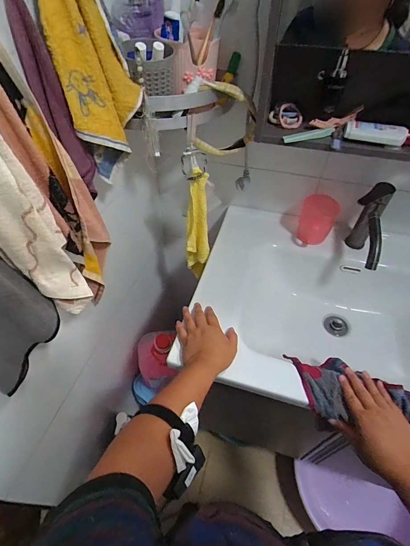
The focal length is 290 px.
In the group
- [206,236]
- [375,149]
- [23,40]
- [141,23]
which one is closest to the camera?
[23,40]

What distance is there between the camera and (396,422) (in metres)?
0.463

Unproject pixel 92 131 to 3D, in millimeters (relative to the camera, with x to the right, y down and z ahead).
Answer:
(-177, -225, 464)

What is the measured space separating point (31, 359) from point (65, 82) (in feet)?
1.574

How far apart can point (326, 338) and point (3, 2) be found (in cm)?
88.1

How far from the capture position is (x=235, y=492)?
1.140 metres

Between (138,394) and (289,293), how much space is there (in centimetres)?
67.9

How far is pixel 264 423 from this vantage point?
0.945 meters

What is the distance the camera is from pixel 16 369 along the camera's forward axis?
1.476 ft

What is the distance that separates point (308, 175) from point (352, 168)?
0.111m

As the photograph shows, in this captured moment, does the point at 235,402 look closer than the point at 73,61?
No

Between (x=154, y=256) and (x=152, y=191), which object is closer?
(x=152, y=191)

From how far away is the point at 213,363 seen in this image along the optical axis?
510 mm

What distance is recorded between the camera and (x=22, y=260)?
1.241ft

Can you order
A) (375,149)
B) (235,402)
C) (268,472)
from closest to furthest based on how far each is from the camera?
(375,149) → (235,402) → (268,472)

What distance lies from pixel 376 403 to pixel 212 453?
2.919ft

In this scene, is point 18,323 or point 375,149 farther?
point 375,149

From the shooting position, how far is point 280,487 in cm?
108.0

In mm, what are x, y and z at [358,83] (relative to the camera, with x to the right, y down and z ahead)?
(268, -331, 510)

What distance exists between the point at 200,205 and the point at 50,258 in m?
0.377

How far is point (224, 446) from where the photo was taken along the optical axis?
1.152 m

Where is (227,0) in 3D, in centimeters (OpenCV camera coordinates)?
(4.1, -48.7, 52.3)

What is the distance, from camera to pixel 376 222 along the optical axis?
65.7cm
